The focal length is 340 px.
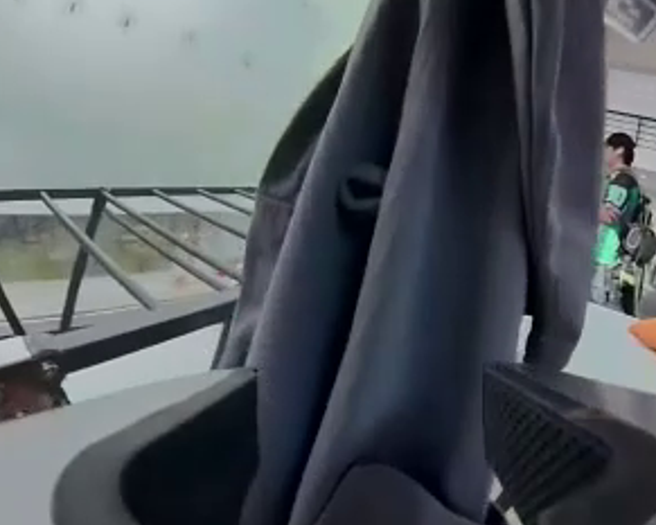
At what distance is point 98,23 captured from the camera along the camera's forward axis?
675mm

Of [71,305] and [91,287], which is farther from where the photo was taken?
[91,287]

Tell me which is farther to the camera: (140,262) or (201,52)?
(140,262)

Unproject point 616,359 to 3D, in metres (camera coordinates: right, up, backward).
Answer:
(0.646, -0.249, -0.615)

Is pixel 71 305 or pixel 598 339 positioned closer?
pixel 71 305

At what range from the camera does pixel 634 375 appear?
54.7cm

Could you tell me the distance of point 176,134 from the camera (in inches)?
38.01

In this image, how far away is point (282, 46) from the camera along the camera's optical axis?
42.72 inches

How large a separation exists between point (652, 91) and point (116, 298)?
26.638 feet

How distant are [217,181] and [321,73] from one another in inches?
24.30

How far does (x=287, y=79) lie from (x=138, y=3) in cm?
58.3

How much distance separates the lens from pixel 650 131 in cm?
441.0

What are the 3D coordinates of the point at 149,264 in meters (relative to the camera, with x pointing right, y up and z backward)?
(-0.596, -0.019, -1.103)

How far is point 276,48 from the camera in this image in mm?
1071

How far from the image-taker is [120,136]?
85.2 cm

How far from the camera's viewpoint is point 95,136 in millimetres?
805

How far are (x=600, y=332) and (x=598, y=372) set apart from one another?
0.28 meters

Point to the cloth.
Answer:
(440, 194)
